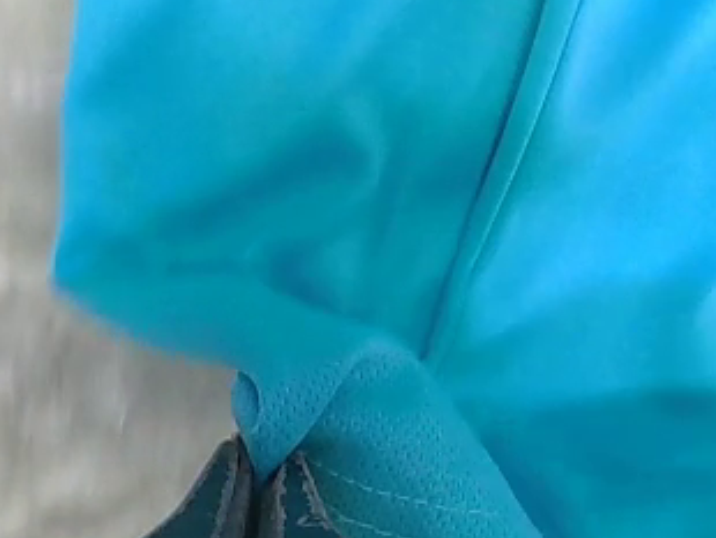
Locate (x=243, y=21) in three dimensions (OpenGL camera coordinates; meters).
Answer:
(-0.026, 0.055, -0.209)

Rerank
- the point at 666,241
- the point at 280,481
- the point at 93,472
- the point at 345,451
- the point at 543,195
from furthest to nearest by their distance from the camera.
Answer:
the point at 666,241
the point at 543,195
the point at 93,472
the point at 345,451
the point at 280,481

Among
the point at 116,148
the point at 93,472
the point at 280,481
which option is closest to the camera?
the point at 280,481

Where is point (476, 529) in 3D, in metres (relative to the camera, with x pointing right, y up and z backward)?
(0.021, -0.046, -0.156)

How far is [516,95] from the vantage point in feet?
0.785

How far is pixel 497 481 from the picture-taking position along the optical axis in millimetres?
157

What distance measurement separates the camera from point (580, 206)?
25.5cm

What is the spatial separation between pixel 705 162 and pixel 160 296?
16.1 cm

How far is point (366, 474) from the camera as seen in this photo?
148 millimetres

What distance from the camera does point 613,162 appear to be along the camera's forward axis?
25.6cm

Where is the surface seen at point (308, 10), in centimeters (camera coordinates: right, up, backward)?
(-1.2, 5.9, -21.4)

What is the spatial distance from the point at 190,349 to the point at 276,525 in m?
0.107

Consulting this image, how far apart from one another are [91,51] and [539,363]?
0.146 metres

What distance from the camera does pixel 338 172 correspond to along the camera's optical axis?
0.739ft

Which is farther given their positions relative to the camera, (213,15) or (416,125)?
(416,125)

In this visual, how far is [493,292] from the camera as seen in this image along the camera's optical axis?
0.250 metres

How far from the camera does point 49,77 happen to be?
0.197 meters

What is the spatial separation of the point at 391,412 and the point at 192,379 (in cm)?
9.8

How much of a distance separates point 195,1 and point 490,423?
13.6cm

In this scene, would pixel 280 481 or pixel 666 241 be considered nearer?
pixel 280 481

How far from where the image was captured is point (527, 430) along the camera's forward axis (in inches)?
10.04

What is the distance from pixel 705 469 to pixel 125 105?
16.7 centimetres

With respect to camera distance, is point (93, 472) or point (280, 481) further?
point (93, 472)
